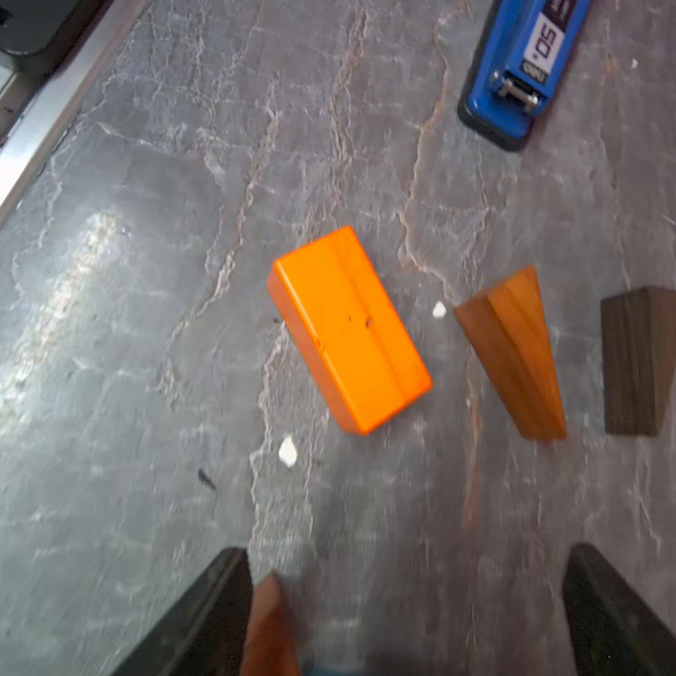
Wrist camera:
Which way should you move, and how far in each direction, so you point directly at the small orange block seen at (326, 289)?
1.0 inches to the left; 0.9 inches up
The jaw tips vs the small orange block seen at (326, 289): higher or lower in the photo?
lower
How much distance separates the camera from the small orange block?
6.2 inches
